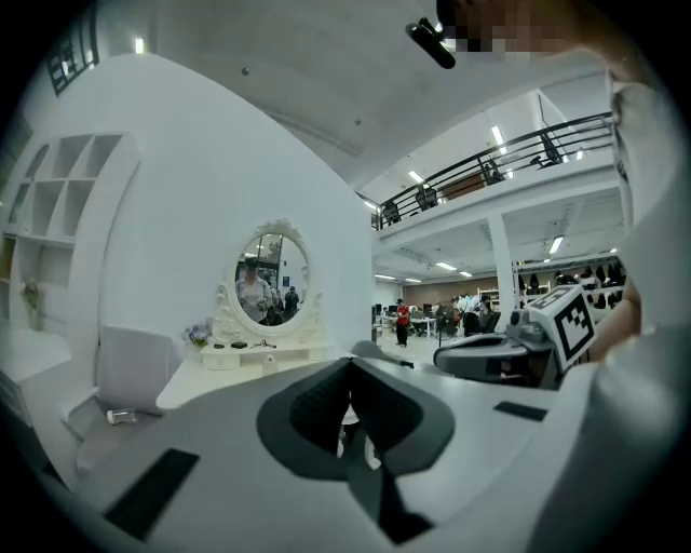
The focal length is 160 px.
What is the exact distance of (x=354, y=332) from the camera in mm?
1233

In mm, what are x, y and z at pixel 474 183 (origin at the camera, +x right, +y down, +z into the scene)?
(2359, -1733, 2286)

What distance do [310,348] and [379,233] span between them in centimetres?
336.2

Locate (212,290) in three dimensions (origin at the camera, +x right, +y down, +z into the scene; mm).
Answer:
(-696, 67, 708)

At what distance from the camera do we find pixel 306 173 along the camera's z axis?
1.122 metres

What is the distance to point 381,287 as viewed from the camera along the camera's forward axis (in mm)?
5104

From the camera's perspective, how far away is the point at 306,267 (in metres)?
1.077

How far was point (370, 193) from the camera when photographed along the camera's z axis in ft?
16.397

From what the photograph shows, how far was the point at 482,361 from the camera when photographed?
0.419ft

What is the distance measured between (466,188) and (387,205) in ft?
6.082

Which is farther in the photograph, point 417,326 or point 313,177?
point 417,326

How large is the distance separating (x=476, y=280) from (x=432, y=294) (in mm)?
1857

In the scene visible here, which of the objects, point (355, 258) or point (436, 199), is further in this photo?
point (436, 199)

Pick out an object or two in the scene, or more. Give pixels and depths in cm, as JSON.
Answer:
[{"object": "tiny pot", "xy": [268, 364], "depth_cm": 61.4}]

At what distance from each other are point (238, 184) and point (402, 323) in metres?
4.920

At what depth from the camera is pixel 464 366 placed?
0.141 metres

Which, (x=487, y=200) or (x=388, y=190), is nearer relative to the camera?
(x=487, y=200)

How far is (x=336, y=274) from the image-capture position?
3.874ft
